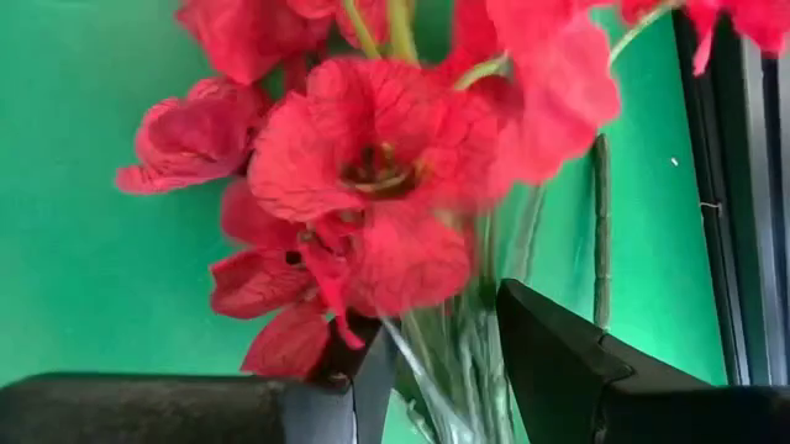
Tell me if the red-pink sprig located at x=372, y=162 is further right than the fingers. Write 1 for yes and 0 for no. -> 0
